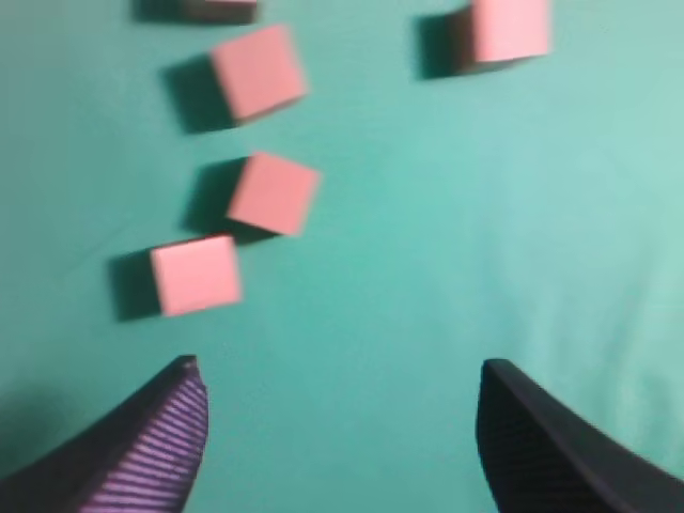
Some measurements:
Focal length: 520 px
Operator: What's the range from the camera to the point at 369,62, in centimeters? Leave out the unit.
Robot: 26.3
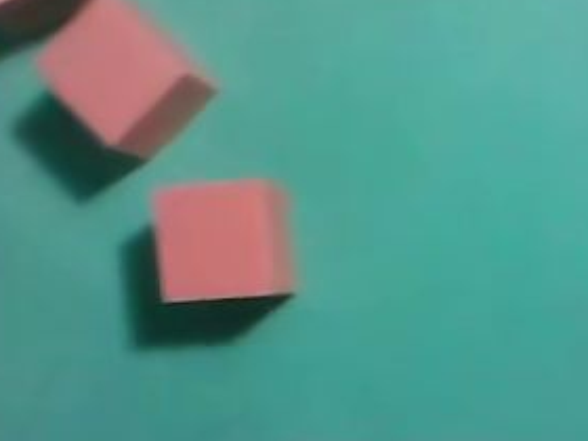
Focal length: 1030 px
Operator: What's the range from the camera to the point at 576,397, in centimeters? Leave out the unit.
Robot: 28.0
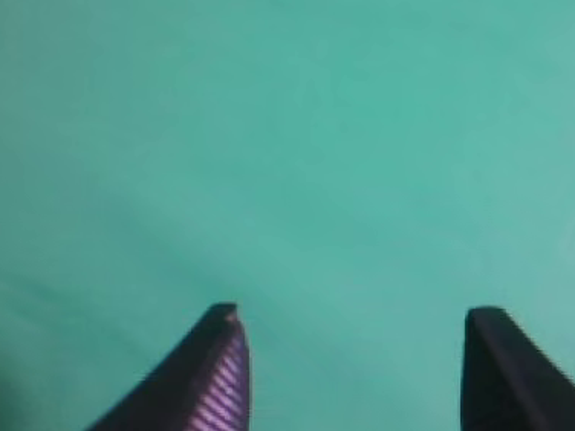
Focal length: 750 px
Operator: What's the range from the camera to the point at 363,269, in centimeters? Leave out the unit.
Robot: 30.6
